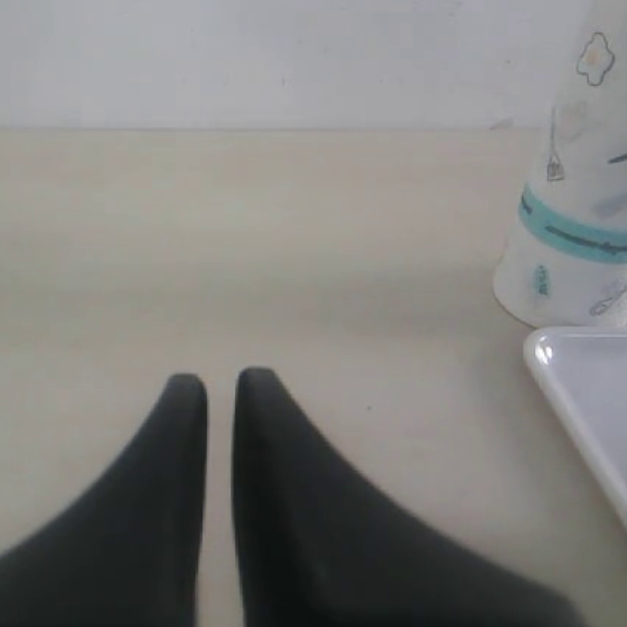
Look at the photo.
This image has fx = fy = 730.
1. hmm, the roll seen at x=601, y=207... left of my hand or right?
right
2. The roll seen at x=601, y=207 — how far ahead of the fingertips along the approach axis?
27.0 centimeters
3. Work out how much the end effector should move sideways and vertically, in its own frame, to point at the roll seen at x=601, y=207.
right: 19.8 centimeters, down: 3.6 centimeters
